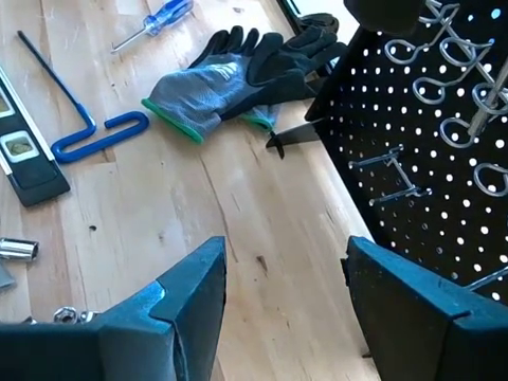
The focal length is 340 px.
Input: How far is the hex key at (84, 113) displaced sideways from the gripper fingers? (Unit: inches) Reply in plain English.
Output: To be in line with the hex key at (84, 113), the fingertips should slide 7.6 in left.
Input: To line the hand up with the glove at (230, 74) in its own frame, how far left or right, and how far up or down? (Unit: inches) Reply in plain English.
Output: Aligning the claw with the glove at (230, 74) in the end effector's frame takes 1.7 in left and 1.7 in up.
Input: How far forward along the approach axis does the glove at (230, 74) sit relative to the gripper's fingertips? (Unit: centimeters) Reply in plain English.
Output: For the fingertips to be even with the glove at (230, 74), the arm must advance 35.1 cm.
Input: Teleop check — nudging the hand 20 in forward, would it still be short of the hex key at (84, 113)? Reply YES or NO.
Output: NO.
